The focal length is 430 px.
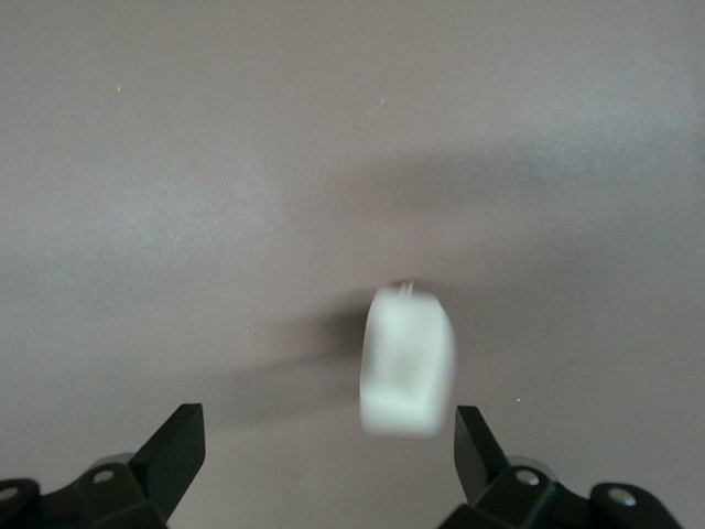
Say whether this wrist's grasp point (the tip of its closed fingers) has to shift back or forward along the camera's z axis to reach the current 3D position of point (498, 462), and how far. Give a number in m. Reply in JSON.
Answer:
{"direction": "back", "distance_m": 0.050}

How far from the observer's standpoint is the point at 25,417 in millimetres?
239

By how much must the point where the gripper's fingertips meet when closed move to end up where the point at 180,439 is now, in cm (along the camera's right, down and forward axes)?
(-4.3, -1.0, -3.5)

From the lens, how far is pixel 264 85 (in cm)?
21.8

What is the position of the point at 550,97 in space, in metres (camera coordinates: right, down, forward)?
(0.103, -0.091, 0.224)

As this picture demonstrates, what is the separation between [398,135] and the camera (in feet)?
0.735

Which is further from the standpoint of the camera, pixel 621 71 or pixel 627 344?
pixel 627 344

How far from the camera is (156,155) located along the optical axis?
0.221 metres

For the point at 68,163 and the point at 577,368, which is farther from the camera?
the point at 577,368

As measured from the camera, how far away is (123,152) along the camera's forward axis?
220mm

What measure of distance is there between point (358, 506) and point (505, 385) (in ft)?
0.373

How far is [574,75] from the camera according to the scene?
0.223 meters

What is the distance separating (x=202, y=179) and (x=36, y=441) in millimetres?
178

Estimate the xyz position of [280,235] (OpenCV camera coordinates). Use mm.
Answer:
(-41, -18, 230)

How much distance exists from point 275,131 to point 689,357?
26.8 cm

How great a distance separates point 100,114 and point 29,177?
5.1cm

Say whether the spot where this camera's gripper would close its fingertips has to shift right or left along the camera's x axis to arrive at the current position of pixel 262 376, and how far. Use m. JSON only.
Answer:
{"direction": "left", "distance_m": 0.042}

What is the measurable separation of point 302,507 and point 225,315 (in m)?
0.125

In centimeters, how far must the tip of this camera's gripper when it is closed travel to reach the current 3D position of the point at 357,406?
8.3

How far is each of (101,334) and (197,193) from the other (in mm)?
95

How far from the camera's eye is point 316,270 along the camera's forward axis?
0.233 metres

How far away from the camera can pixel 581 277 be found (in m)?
0.239

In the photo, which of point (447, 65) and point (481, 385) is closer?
point (447, 65)

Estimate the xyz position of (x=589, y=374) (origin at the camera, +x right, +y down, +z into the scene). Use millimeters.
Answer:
(136, 61, 247)

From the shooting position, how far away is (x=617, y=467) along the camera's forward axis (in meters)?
0.257
